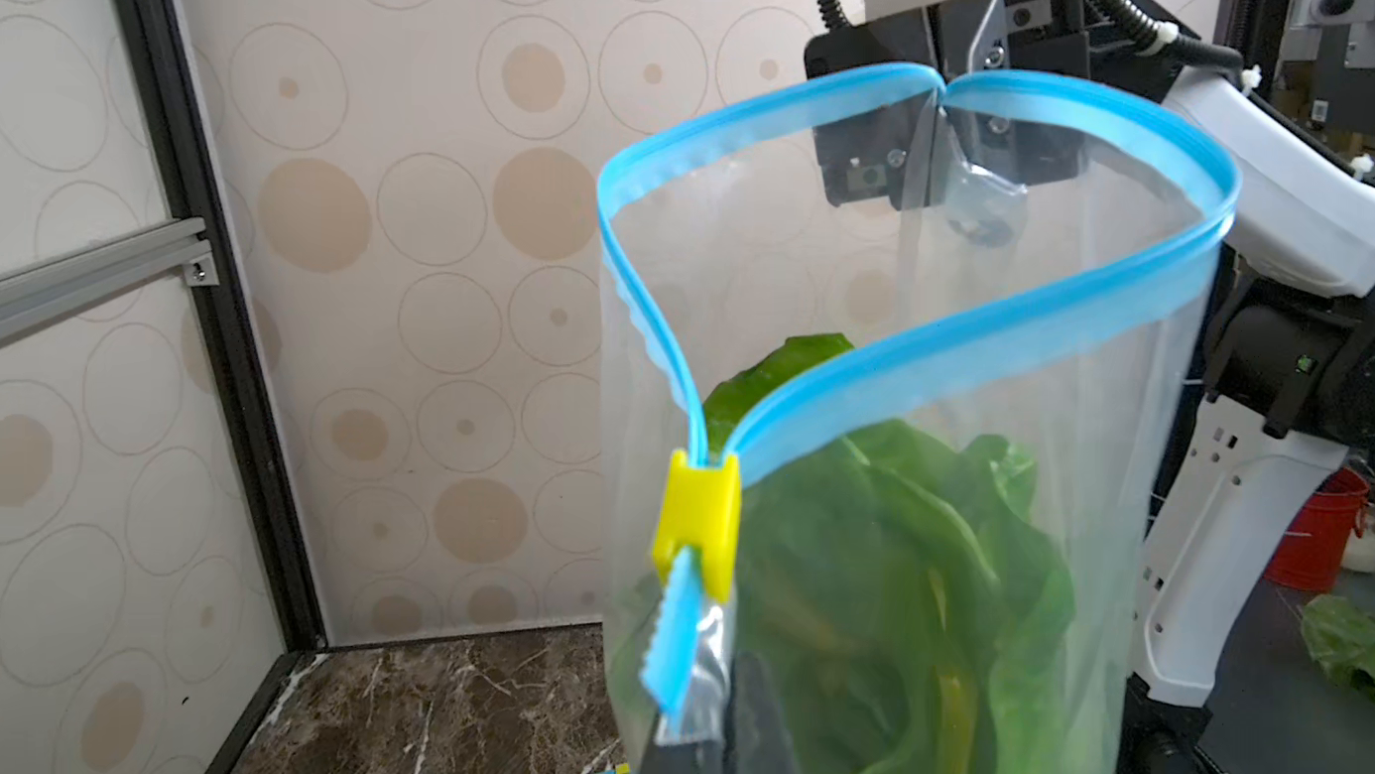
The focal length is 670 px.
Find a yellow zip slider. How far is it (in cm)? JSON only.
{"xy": [698, 520], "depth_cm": 9.9}
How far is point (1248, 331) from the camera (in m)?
0.414
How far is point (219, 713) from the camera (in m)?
0.643
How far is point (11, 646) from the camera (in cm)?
45.6
